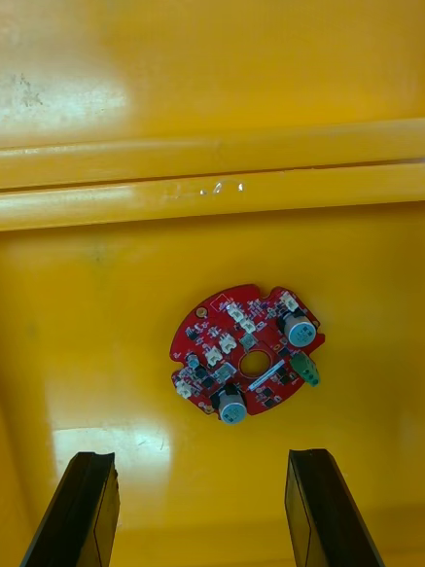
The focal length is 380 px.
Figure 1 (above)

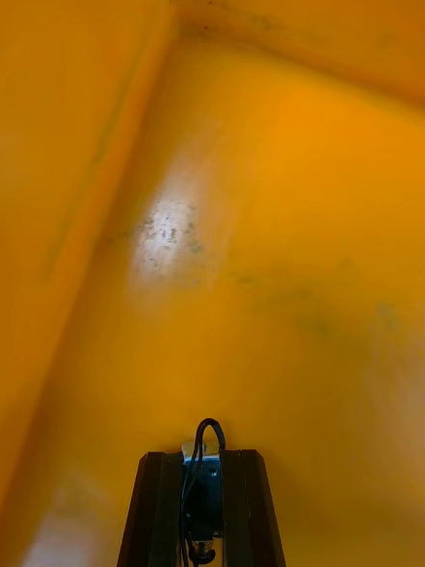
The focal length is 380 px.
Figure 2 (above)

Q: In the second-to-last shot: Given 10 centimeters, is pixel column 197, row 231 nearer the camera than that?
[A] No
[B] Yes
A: [A]
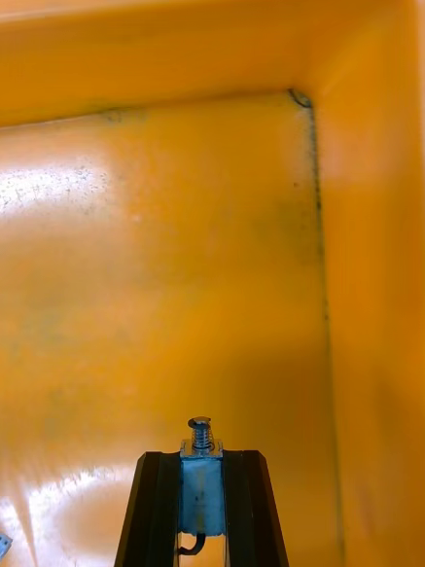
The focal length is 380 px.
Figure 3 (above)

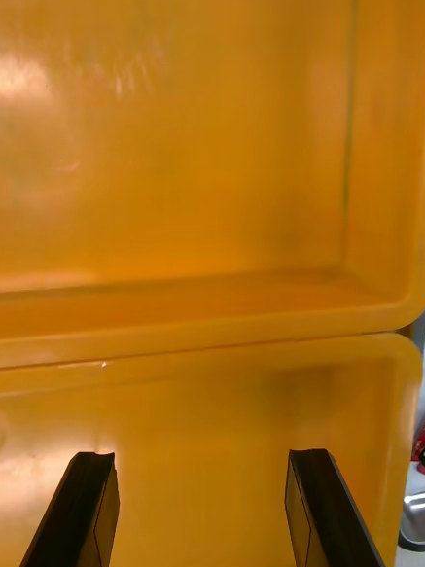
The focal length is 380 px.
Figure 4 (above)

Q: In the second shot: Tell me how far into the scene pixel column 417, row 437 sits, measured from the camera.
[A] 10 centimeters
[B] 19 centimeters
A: [A]
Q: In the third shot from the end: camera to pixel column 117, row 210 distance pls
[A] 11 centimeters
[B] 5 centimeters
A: [A]
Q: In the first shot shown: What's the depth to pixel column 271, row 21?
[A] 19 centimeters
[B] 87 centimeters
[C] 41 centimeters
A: [A]
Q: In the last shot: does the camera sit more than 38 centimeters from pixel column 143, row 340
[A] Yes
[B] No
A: [B]
